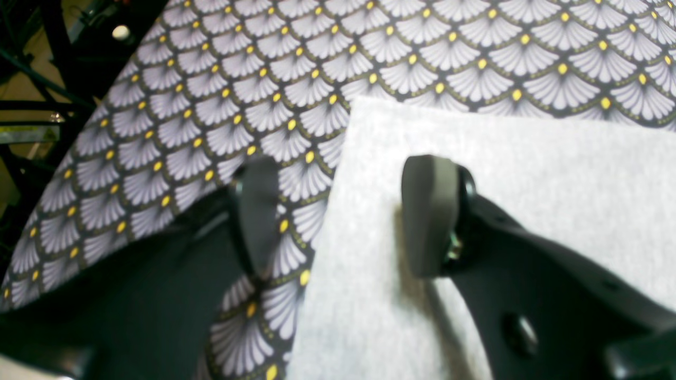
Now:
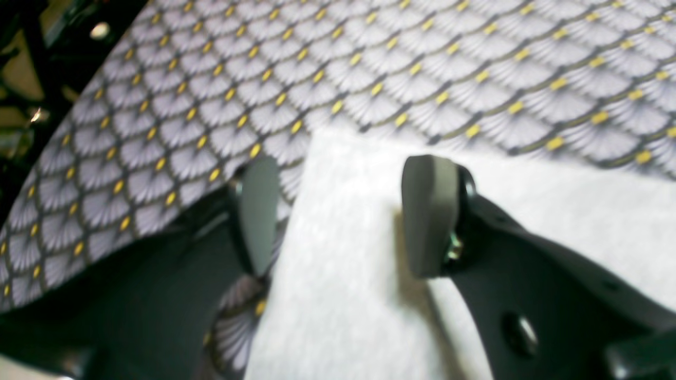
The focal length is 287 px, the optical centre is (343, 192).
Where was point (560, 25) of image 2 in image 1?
[567, 7]
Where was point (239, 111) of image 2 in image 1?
[235, 109]
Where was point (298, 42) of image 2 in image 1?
[296, 38]
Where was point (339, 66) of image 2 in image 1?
[337, 62]
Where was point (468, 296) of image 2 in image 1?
on the gripper
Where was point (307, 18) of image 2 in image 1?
[306, 14]
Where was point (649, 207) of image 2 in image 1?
out of view
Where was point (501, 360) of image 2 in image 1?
on the gripper
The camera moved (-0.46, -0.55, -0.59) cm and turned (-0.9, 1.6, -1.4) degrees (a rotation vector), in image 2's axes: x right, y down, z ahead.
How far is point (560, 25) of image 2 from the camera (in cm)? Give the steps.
Match in image 1: (567, 7)
Lens distortion: small
Without the rotation = (567, 7) rotated by (0.9, -1.6, 1.4) degrees = (561, 10)
Disparity in y = 10 - 25 = -15 px
Pixels from centre = 10 - 192 = -182 px
Depth = (focal length * move down - pixels from centre * move ahead) / disparity = (287 * (-0.55) - (-182) * (-0.59)) / (-15) = (-157.85 - 107.38) / (-15) = -265.23 / (-15) = 17.7 cm
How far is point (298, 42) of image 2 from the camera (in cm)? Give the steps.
Match in image 1: (296, 38)
Lens distortion: small
Without the rotation = (296, 38) rotated by (0.9, -1.6, 1.4) degrees = (291, 30)
Disparity in y = 30 - 42 = -12 px
Pixels from centre = 30 - 192 = -162 px
Depth = (focal length * move down - pixels from centre * move ahead) / disparity = (287 * (-0.55) - (-162) * (-0.59)) / (-12) = (-157.85 - 95.58) / (-12) = -253.43 / (-12) = 21.1 cm
